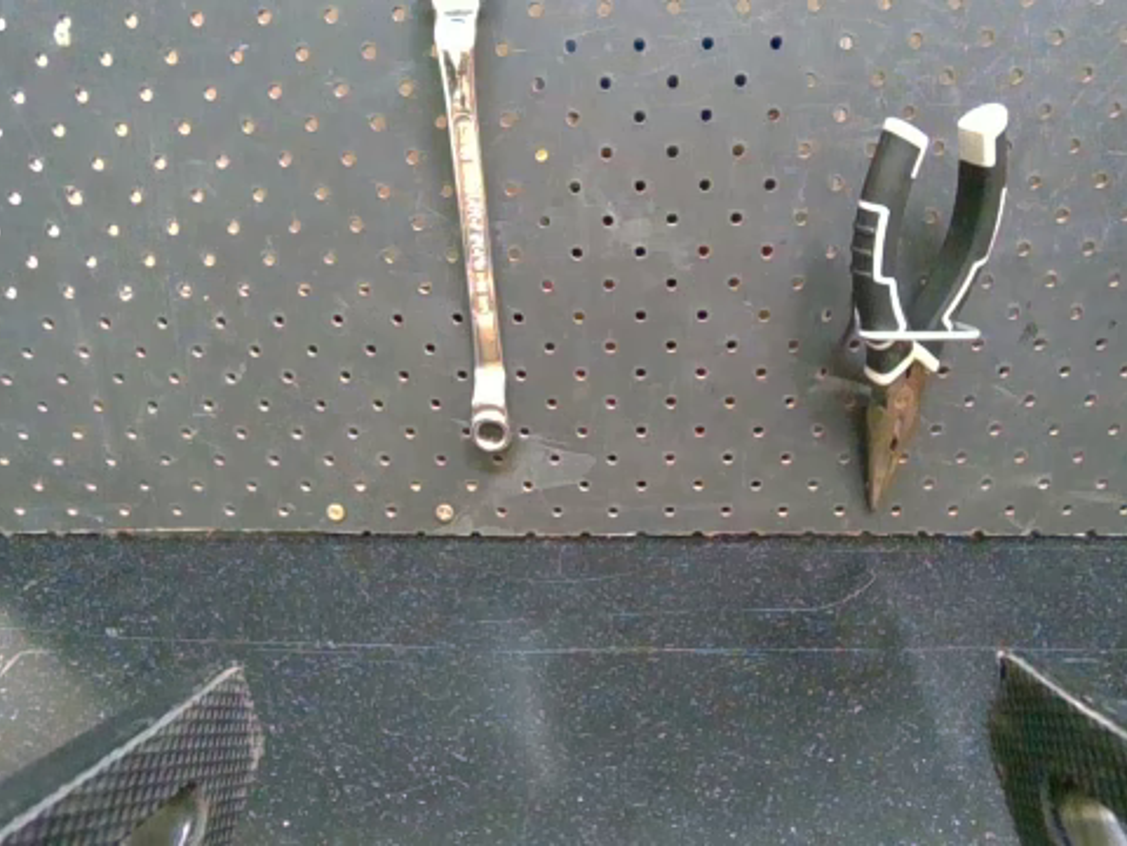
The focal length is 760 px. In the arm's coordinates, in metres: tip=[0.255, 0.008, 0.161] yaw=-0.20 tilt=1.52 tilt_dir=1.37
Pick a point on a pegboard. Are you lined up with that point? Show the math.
Pegboard: at (167, 306)
Going straight down, the gripper lands: below the image
Gap right in the image ≈ -0.207 m
Gap up in the image ≈ 0.235 m
Image right, in the arm's axes = (cos(yaw), sin(yaw)) = (cos(-0.20), sin(-0.20)) = (0.980, -0.199)
Image up, in the arm's axes = (-sin(yaw), cos(yaw)) = (0.199, 0.980)
Move = gap right × image right + gap up × image up = -0.207 × (0.980, -0.199) + 0.235 × (0.199, 0.980) = (-0.156, 0.271) m
Goal = tip + move = (0.255, 0.008) + (-0.156, 0.271) = (0.099, 0.279) m
Distance to move = √((-0.156)² + 0.271²) = 0.313 m
Lined up (within 0.02 m)? 0.313 ≥ 0.02, so no
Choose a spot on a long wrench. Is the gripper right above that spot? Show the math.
Long wrench: at (487, 348)
Going straight down, the gripper lands: below the image
Gap right in the image ≈ -0.065 m
Gap up in the image ≈ 0.232 m
Image right, in the arm's axes = (cos(yaw), sin(yaw)) = (cos(-0.20), sin(-0.20)) = (0.980, -0.199)
Image up, in the arm's axes = (-sin(yaw), cos(yaw)) = (0.199, 0.980)
Move = gap right × image right + gap up × image up = -0.065 × (0.980, -0.199) + 0.232 × (0.199, 0.980) = (-0.018, 0.240) m
Goal = tip + move = (0.255, 0.008) + (-0.018, 0.240) = (0.237, 0.248) m
Distance to move = √((-0.018)² + 0.240²) = 0.241 m
Lined up (within 0.02 m)? 0.241 ≥ 0.02, so no
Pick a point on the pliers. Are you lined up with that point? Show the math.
Pliers: at (905, 325)
Going straight down, the gripper lands: below the image
Gap right in the image ≈ 0.102 m
Gap up in the image ≈ 0.213 m
Image right, in the arm's axes = (cos(yaw), sin(yaw)) = (cos(-0.20), sin(-0.20)) = (0.980, -0.199)
Image up, in the arm's axes = (-sin(yaw), cos(yaw)) = (0.199, 0.980)
Move = gap right × image right + gap up × image up = 0.102 × (0.980, -0.199) + 0.213 × (0.199, 0.980) = (0.142, 0.188) m
Goal = tip + move = (0.255, 0.008) + (0.142, 0.188) = (0.397, 0.196) m
Distance to move = √(0.142² + 0.188²) = 0.236 m
Lined up (within 0.02 m)? 0.236 ≥ 0.02, so no
